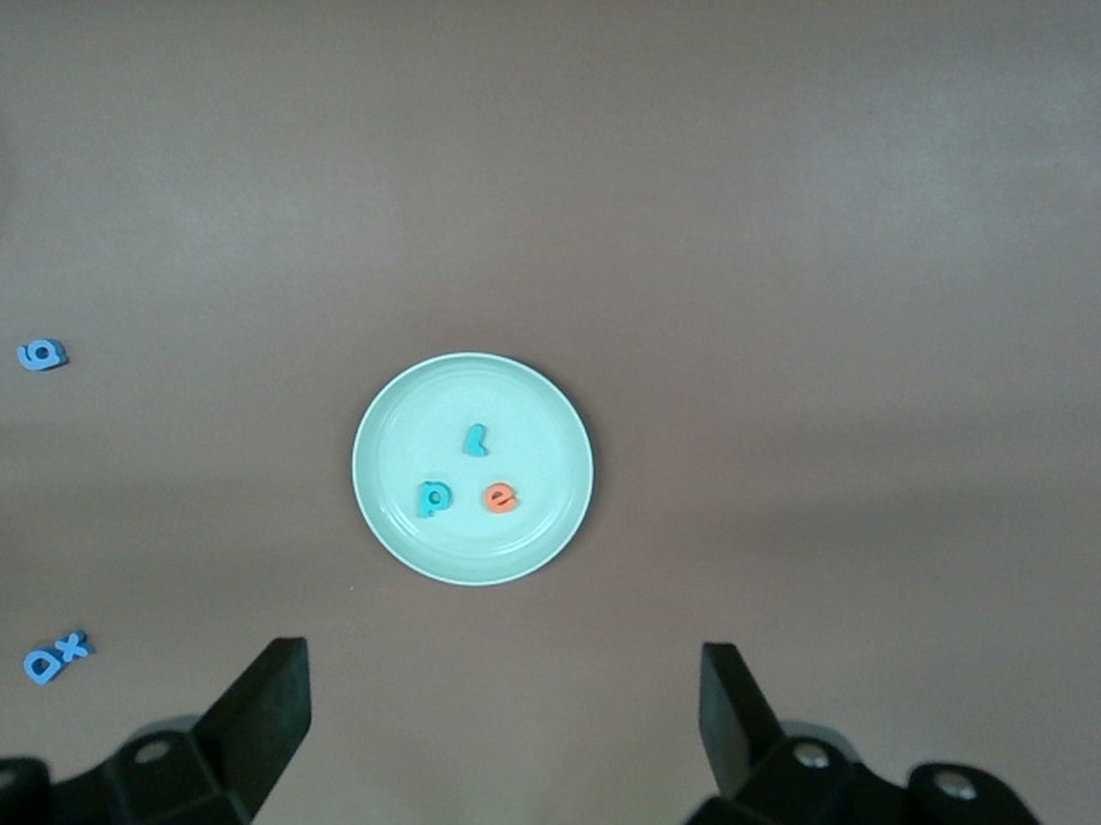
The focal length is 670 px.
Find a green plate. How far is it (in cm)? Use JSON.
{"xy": [405, 514], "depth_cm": 57.5}
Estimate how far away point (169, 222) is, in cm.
54.1
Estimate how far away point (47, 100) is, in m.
0.526
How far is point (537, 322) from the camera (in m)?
0.551
